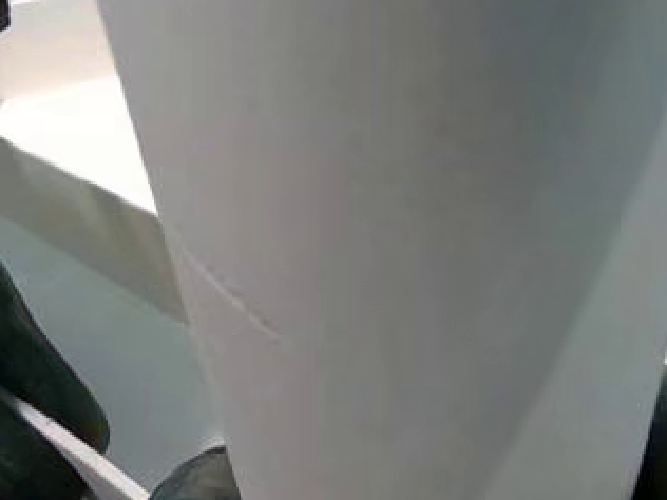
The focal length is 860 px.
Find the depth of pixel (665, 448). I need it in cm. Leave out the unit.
6.8
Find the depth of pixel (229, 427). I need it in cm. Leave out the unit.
6.5
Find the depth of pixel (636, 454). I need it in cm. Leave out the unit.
6.4
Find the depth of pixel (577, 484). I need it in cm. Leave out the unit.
6.0
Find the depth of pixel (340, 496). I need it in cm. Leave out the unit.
5.9
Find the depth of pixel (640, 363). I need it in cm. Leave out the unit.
5.9
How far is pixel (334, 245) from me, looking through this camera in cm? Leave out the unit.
5.3
